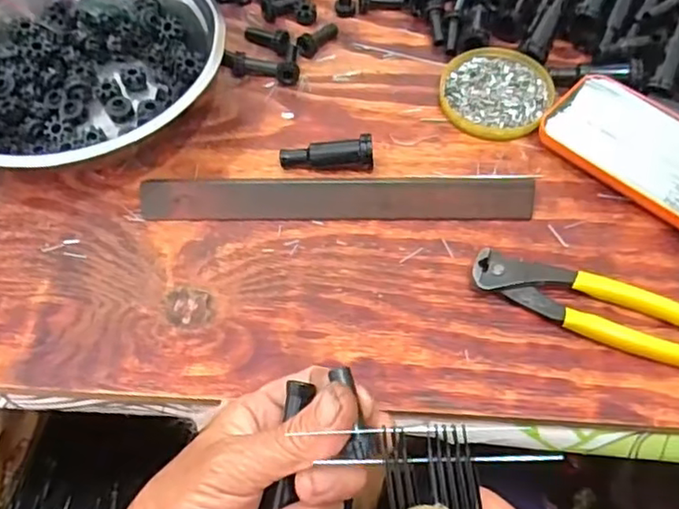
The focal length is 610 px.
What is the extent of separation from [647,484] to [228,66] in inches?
37.30

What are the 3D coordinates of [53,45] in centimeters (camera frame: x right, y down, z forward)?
(-22.6, -16.6, 48.7)

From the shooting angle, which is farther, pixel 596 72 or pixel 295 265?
pixel 596 72

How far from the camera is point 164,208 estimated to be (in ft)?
1.38

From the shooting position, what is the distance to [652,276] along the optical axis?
0.40 m

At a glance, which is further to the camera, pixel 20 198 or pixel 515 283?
pixel 20 198

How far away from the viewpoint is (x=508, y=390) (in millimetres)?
363

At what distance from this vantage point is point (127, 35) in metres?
0.50

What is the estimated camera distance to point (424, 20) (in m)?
0.52

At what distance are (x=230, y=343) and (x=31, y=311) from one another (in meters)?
0.13

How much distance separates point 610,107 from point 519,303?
17.6cm

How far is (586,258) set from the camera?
15.91 inches

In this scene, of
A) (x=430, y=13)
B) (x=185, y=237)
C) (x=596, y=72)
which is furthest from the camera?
(x=430, y=13)

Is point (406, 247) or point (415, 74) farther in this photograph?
point (415, 74)

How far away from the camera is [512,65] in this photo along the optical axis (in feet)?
1.60

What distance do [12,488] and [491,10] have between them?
3.210 feet

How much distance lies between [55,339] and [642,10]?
0.50 metres

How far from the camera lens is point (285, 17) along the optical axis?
0.53m

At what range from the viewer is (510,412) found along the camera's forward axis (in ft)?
1.17

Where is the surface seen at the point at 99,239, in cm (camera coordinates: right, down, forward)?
(-16.5, -1.0, 42.2)

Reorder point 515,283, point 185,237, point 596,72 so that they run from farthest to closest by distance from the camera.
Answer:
point 596,72, point 185,237, point 515,283

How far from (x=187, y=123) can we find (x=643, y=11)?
372 millimetres

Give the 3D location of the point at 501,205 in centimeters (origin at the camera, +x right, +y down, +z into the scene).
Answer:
(11.1, -3.4, 42.3)
